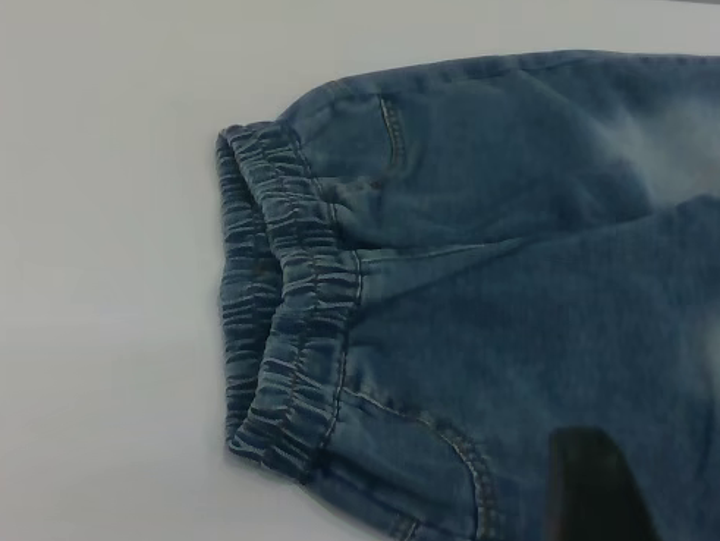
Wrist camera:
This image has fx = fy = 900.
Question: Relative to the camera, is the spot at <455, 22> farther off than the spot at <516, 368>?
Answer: Yes.

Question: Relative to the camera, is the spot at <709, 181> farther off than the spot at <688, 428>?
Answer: Yes.

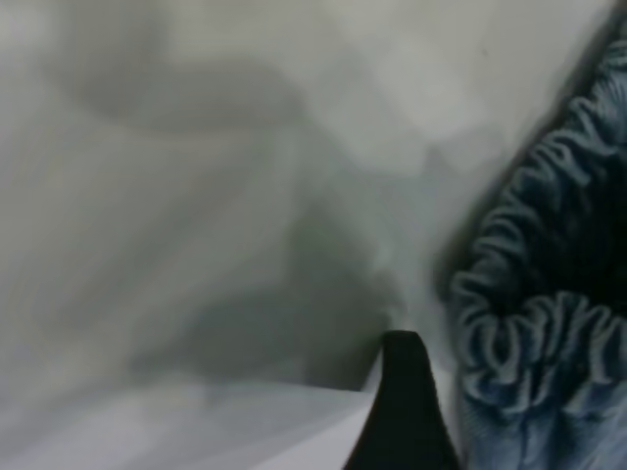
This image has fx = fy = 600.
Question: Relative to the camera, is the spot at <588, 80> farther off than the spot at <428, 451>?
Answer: Yes.

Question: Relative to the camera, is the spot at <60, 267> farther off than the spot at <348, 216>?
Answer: No.

